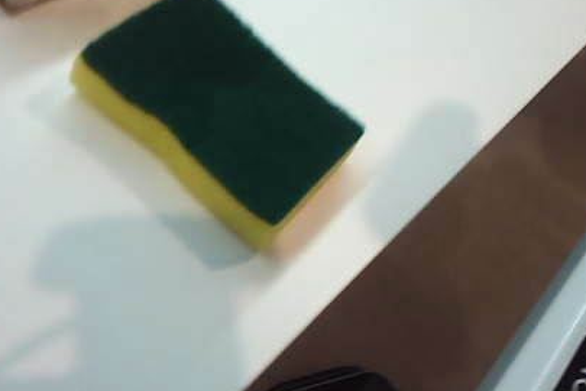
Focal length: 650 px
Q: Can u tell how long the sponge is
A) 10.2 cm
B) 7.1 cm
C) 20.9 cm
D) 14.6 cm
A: A) 10.2 cm
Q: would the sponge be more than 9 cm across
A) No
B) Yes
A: A) No
